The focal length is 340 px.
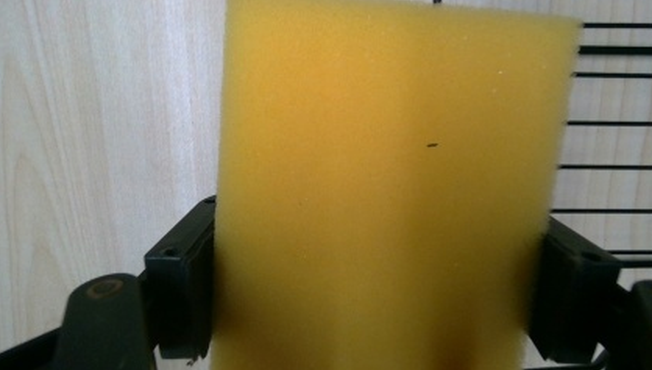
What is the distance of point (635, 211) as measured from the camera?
0.176 m

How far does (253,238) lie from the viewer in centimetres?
6.8

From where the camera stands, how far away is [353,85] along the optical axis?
64 millimetres

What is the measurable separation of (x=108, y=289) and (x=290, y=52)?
0.056 metres

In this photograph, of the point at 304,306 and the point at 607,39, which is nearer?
the point at 304,306

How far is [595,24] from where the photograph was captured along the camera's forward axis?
160 mm

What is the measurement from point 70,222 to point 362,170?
6.54 inches

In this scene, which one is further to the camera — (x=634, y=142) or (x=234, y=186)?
(x=634, y=142)

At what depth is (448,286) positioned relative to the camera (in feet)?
0.240

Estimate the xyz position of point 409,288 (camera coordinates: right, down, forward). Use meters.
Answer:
(0.018, 0.022, 0.072)

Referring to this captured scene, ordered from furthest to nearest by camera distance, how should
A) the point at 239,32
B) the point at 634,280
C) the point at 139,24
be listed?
the point at 634,280 → the point at 139,24 → the point at 239,32

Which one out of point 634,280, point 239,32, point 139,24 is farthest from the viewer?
point 634,280

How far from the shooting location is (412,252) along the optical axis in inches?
2.81

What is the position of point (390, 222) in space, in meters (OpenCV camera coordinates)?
(0.013, 0.008, 0.070)

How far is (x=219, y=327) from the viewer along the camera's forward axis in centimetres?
7.5

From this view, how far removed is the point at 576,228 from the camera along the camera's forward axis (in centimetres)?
17.7

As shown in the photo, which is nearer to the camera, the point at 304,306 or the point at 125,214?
the point at 304,306

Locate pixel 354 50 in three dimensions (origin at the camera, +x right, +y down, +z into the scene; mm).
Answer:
(5, -25, 63)

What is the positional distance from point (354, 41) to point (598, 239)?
0.189 metres

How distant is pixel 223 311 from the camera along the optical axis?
0.241 feet

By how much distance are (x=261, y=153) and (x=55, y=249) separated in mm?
163

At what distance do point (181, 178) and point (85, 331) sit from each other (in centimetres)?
11.8

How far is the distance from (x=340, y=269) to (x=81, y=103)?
156 millimetres
